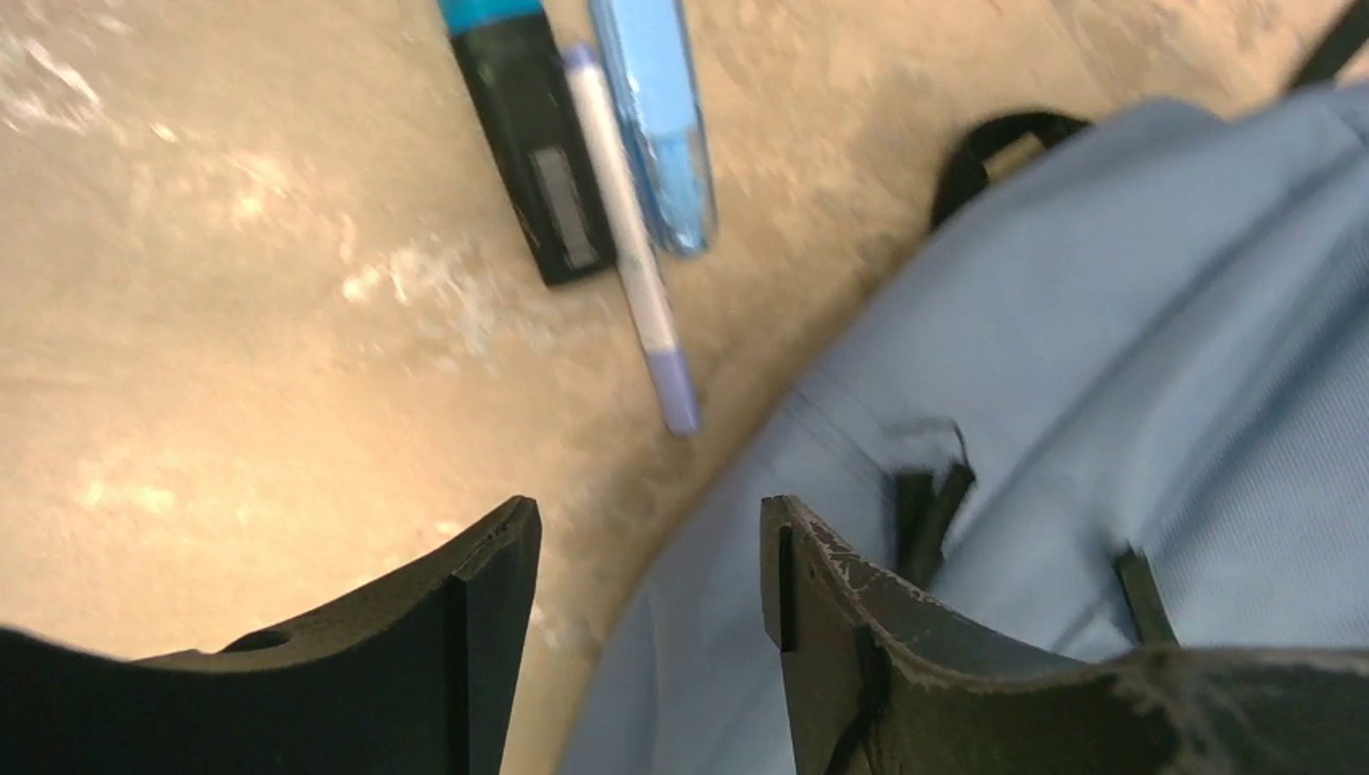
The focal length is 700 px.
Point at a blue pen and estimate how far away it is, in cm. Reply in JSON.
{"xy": [654, 113], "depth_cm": 20.2}
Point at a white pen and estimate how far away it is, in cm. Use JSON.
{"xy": [630, 242], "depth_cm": 21.3}
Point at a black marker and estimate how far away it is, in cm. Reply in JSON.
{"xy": [535, 162], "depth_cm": 19.3}
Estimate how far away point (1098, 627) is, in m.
0.19
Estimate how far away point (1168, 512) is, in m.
0.19
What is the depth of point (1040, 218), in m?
0.20
